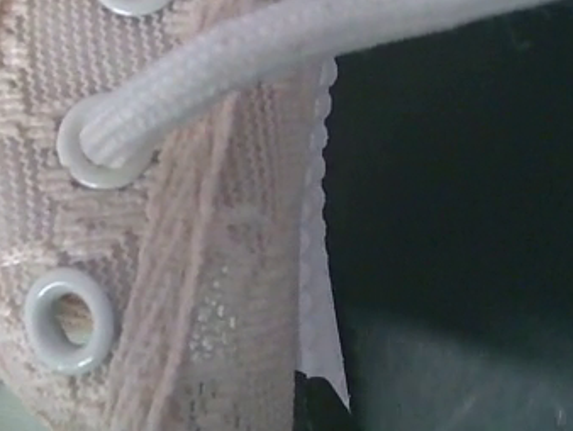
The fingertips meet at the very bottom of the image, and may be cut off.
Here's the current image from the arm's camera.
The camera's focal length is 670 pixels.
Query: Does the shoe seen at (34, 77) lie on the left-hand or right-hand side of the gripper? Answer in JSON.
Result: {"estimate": "left"}
